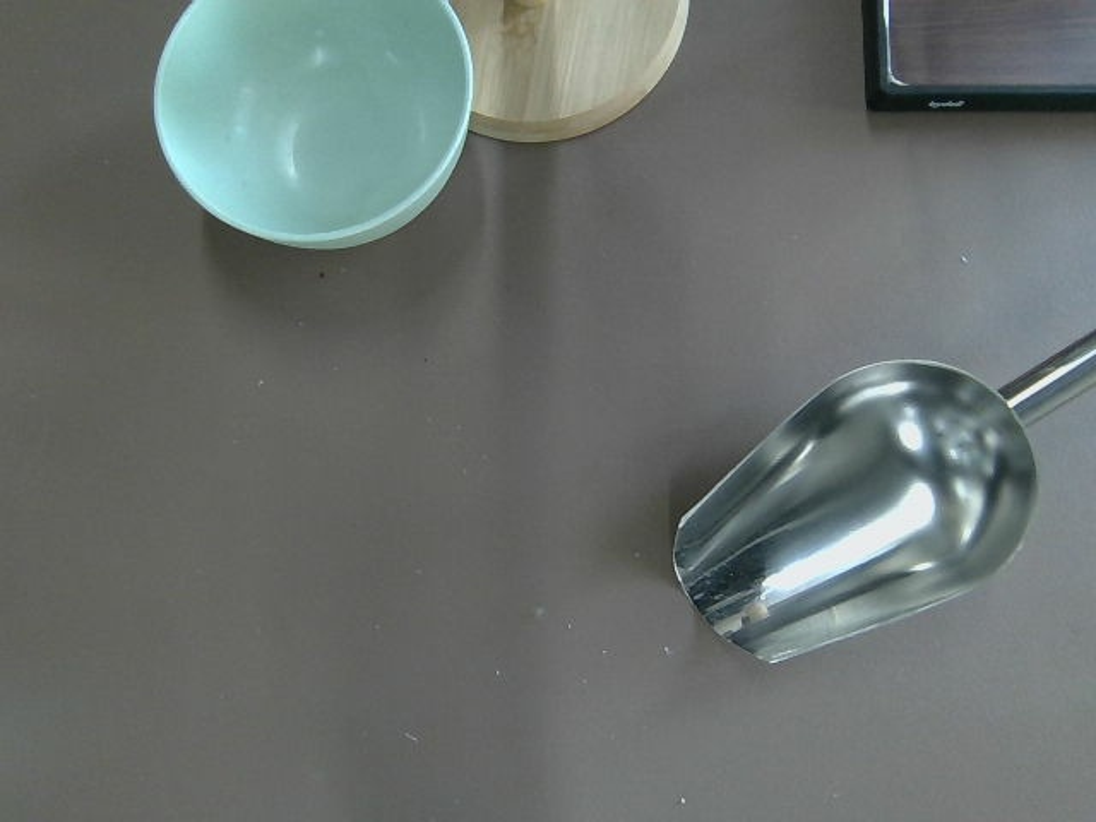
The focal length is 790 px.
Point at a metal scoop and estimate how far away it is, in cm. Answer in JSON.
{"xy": [858, 512], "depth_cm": 32.2}
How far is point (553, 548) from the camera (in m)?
0.358
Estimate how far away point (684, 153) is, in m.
0.382
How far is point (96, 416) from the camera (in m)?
0.374
